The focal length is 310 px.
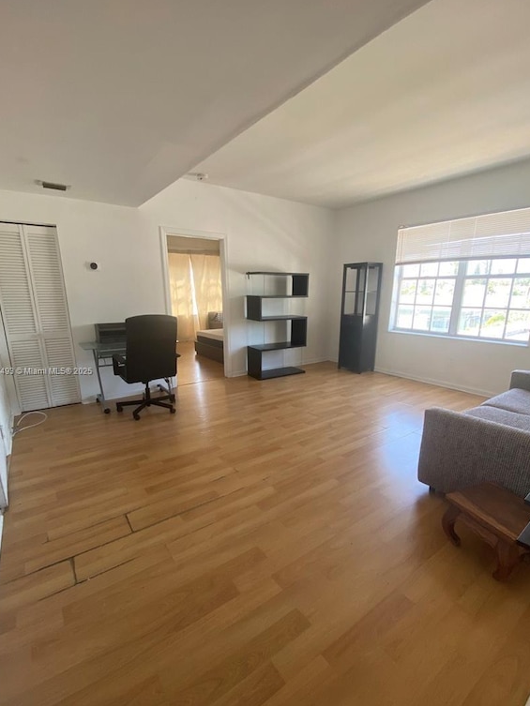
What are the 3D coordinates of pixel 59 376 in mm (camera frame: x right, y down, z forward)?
(-2485, 302, 3787)

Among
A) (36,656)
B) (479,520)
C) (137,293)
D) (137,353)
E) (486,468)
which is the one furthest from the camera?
(137,293)

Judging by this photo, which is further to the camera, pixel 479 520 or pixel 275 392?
pixel 275 392

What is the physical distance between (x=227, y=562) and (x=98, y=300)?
11.3 ft

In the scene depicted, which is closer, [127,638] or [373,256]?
[127,638]

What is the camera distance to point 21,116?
6.22 feet

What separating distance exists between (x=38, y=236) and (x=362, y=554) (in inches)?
169

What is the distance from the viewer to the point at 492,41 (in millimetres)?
1906

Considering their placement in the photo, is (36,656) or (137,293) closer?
(36,656)

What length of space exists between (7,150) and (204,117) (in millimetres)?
1530

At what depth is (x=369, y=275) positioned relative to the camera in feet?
17.2

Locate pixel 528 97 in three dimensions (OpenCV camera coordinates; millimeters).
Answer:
(2017, -1934, 2453)

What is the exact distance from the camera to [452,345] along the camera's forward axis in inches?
175

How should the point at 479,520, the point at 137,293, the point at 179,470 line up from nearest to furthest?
the point at 479,520 → the point at 179,470 → the point at 137,293

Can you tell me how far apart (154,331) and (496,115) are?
11.8 ft

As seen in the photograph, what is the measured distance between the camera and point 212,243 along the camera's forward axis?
709 cm

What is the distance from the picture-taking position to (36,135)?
213cm

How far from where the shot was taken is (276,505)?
1993 millimetres

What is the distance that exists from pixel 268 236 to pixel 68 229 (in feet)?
9.24

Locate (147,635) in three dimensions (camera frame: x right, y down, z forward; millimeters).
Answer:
(-489, 1185, 1229)

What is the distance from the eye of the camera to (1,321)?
341 centimetres

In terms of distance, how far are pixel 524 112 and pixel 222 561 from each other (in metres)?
4.04

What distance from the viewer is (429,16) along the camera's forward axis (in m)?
1.71
